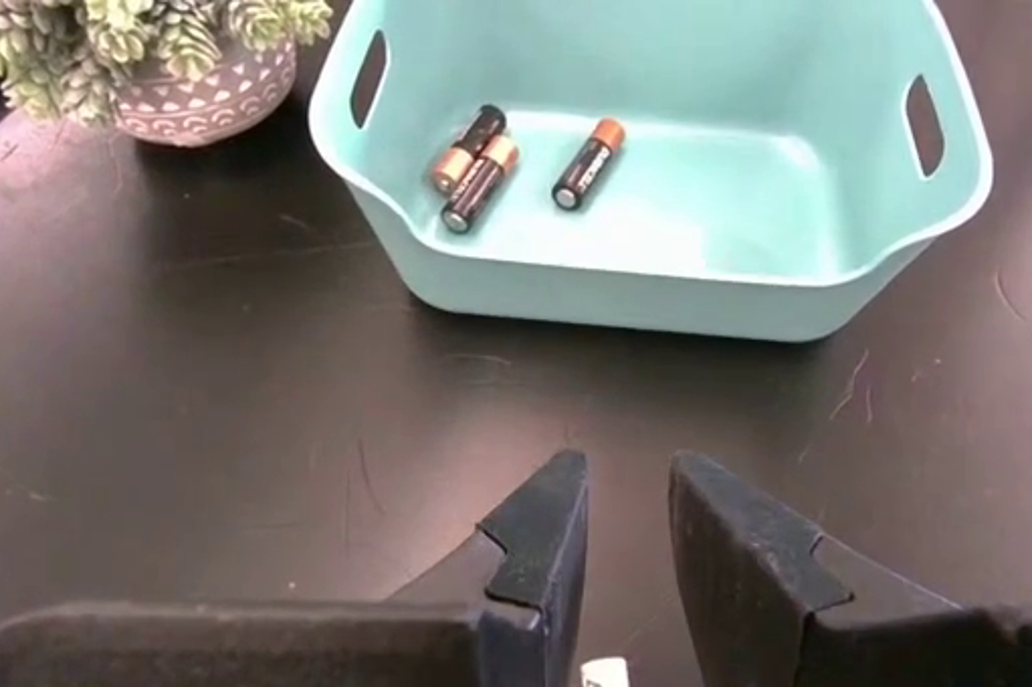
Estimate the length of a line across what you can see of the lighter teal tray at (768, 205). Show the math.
Real size ~ 18.8 cm
Edge pixels: (336, 170), (990, 170)
Size in pixels = 990 - 336 = 654 px
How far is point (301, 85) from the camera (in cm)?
31.8
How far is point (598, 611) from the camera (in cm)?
20.0
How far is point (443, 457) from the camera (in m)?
0.224
